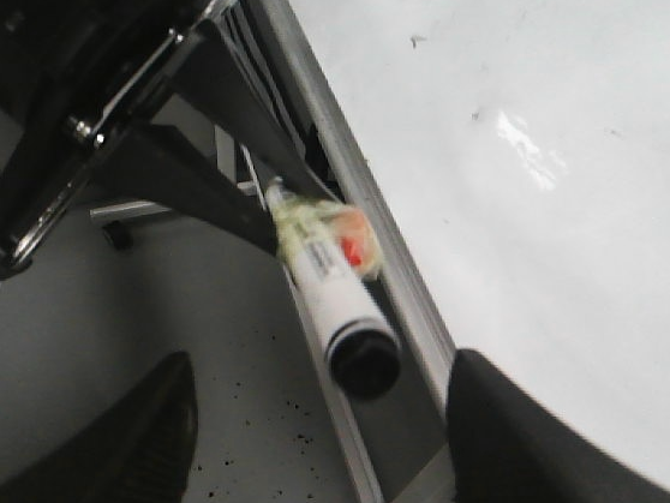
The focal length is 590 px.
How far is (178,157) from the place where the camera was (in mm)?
179

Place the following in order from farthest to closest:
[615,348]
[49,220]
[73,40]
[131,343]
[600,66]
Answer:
[131,343], [600,66], [615,348], [49,220], [73,40]

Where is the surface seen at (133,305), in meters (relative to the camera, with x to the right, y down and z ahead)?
(-0.426, 0.114, 1.250)

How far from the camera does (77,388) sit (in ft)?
3.77

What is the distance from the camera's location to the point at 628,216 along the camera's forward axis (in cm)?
25.1

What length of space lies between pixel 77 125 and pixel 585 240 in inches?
8.17

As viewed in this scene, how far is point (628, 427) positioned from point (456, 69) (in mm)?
197

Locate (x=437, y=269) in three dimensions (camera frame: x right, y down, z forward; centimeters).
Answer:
(5.3, 0.9, 30.2)

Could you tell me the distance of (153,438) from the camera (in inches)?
3.30

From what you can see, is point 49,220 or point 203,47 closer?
point 203,47

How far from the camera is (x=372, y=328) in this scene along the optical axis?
134 mm

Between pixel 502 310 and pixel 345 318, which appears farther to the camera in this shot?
pixel 502 310

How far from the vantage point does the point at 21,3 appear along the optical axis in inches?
6.12

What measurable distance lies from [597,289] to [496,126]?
0.319ft

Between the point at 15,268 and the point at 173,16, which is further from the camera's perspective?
the point at 15,268

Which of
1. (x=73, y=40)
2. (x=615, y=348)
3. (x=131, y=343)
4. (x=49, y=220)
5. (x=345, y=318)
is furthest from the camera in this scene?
(x=131, y=343)

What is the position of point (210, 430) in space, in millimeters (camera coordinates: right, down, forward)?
(-237, 340, 1133)

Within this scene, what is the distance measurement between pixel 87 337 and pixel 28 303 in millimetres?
159

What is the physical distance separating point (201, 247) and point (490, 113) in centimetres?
110.1

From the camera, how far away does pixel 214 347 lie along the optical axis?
3.969 feet

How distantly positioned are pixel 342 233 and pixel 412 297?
0.456ft

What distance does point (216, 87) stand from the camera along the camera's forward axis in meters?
0.18

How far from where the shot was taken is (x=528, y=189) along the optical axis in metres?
0.28
